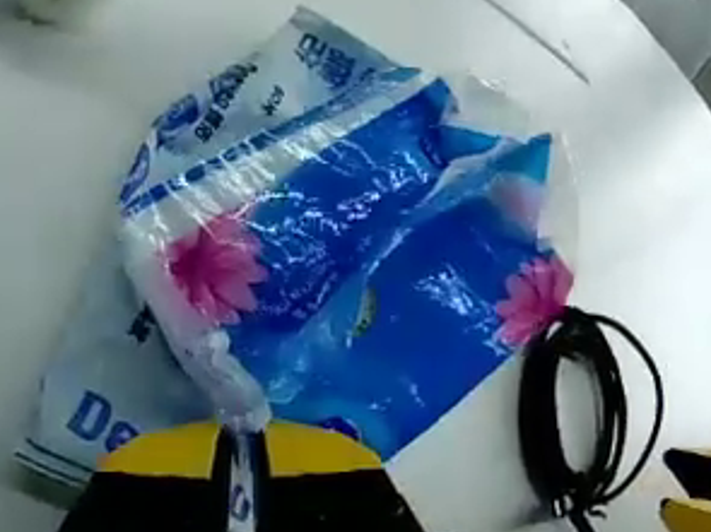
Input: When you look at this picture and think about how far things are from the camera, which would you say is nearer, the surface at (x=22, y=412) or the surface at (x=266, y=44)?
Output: surface at (x=22, y=412)
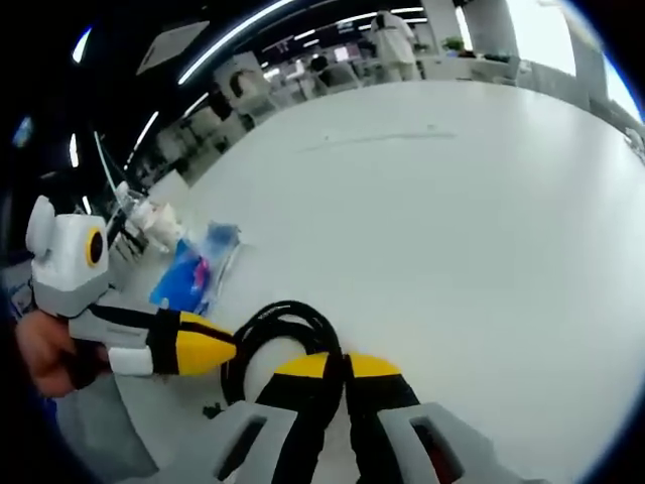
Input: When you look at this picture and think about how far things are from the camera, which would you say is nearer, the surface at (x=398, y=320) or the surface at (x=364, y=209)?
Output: surface at (x=398, y=320)
